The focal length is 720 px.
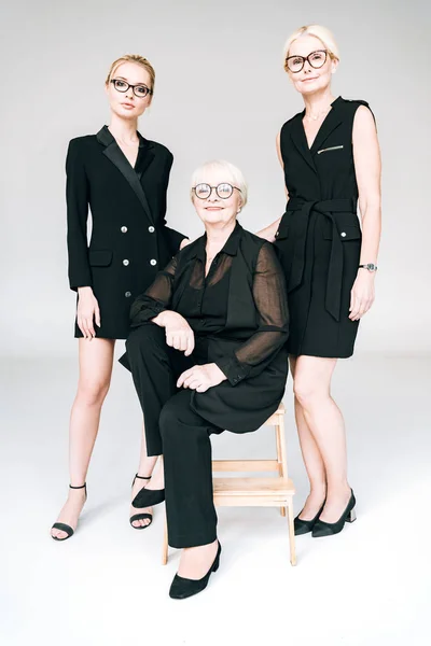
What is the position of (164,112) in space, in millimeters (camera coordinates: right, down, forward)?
(-421, -1732, 5902)

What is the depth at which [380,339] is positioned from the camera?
6.21 meters

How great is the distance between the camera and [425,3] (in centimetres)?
601

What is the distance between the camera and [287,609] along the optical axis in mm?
2318

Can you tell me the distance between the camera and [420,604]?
2.35m

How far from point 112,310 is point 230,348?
22.2 inches

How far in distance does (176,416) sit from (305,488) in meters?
1.17

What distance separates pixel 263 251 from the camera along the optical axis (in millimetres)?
2609

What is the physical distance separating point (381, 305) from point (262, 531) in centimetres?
372

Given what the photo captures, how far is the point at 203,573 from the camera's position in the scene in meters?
2.42

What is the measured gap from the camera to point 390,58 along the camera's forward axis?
19.8ft

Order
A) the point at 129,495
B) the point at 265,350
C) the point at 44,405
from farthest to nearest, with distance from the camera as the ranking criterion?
the point at 44,405
the point at 129,495
the point at 265,350

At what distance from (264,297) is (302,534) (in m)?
1.00

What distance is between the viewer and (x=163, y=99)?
19.4ft

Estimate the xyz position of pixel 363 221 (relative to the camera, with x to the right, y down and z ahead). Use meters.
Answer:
(0.57, -0.39, 2.75)

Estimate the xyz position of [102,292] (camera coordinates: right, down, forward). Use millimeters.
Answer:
(-454, -124, 2893)

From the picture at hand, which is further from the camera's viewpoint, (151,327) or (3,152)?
(3,152)

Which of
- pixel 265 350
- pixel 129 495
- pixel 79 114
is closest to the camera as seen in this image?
pixel 265 350

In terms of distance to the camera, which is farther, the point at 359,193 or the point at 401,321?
the point at 401,321

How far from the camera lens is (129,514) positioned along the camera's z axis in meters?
3.06

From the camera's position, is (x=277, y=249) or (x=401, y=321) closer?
(x=277, y=249)

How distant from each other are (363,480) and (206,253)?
4.71 ft

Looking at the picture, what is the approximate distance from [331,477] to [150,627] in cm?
99
